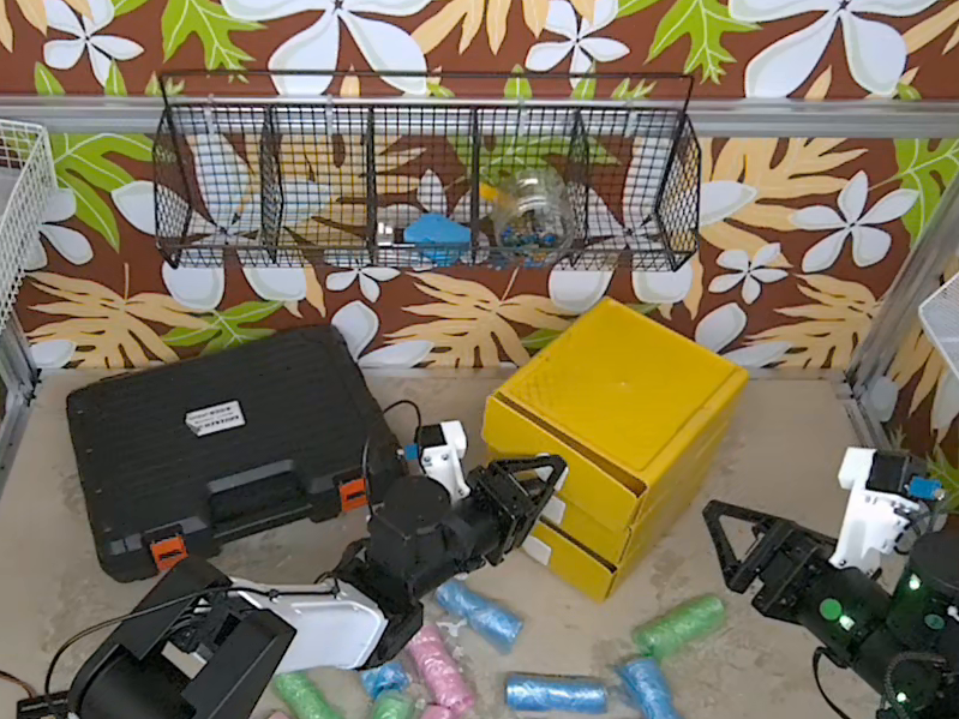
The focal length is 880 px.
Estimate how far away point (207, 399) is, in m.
1.104
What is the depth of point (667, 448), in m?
0.861
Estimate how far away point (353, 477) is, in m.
1.035
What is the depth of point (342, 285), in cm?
116.3
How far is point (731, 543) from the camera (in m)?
0.684
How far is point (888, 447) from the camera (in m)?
1.222
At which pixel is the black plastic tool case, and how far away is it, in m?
(183, 460), 1.057 m
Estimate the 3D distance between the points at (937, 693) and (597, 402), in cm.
43.7
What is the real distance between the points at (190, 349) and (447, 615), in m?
0.545
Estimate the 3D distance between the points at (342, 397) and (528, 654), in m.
0.388
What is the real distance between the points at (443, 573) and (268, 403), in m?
0.407
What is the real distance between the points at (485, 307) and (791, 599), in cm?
64.5
